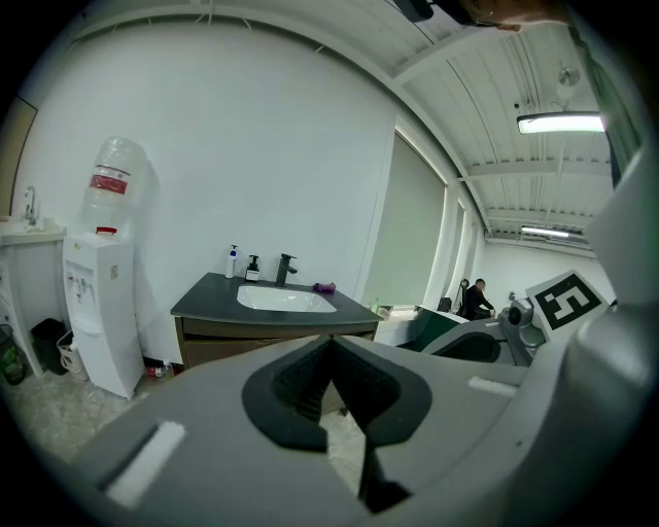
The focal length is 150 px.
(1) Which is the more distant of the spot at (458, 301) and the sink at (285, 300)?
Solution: the spot at (458, 301)
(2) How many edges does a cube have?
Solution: Twelve edges
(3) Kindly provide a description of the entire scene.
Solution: A gripper with dark jaws occupies the foreground of a fisheye view of a bright room. Beyond it stand a vanity with a black faucet and two pump bottles, and a white water dispenser holding a large clear bottle. On the right, a person in dark clothing sits in the background, near a black-and-white square marker.
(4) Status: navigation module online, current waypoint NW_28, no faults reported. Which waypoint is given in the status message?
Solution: NW_28
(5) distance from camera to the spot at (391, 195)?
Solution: 58.4 inches
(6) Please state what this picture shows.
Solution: The picture shows a wide-angle view past a gripper toward a dark-topped vanity with a white basin, a water dispenser and a person seated in the background.
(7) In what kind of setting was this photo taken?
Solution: It was taken in an indoor room with white walls and a white beamed ceiling.
